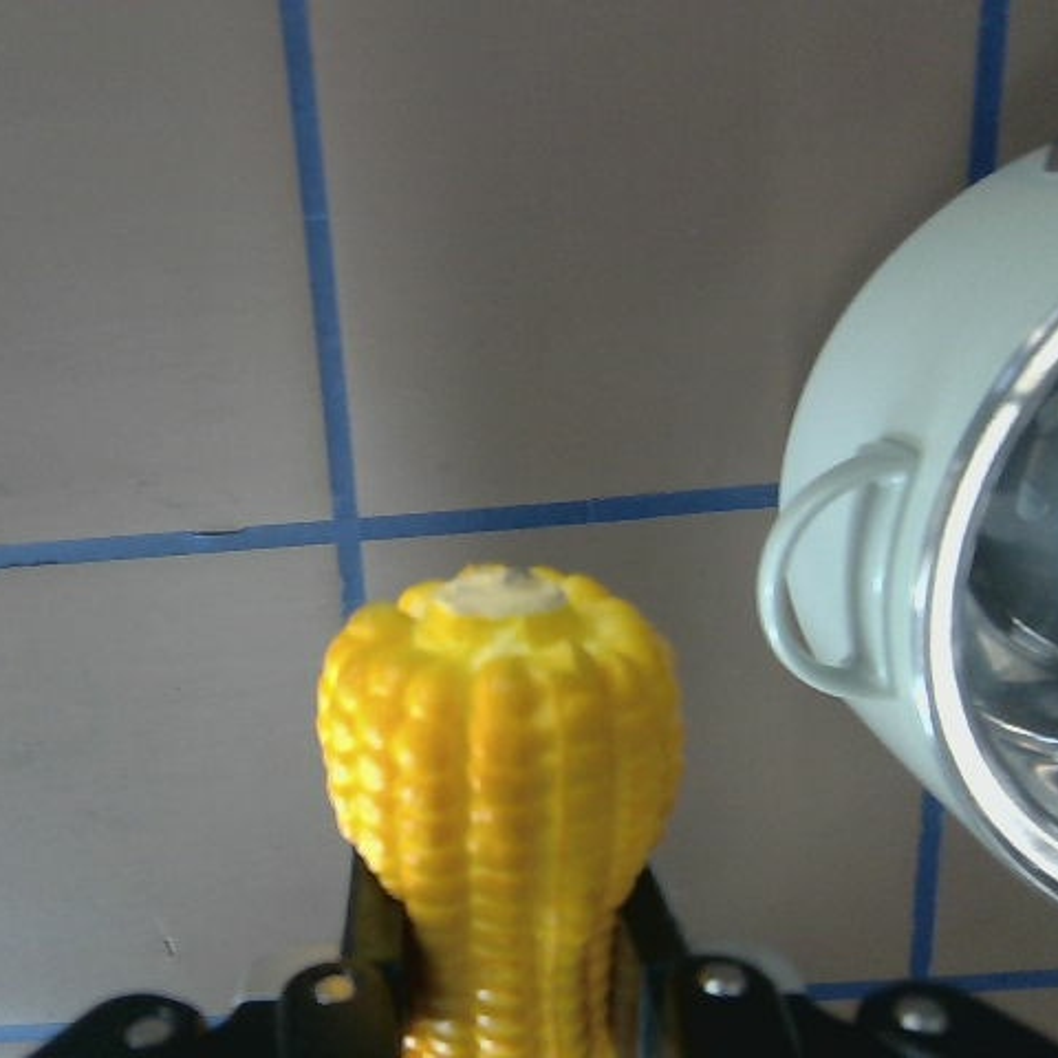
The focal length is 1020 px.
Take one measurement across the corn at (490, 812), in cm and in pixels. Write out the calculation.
Actual size ≈ 4.5 cm
Endpoints: (336, 812), (668, 812)
Size in the image = 668 - 336 = 332 px
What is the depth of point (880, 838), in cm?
44.5
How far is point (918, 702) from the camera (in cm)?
28.5
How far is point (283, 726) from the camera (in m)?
0.441
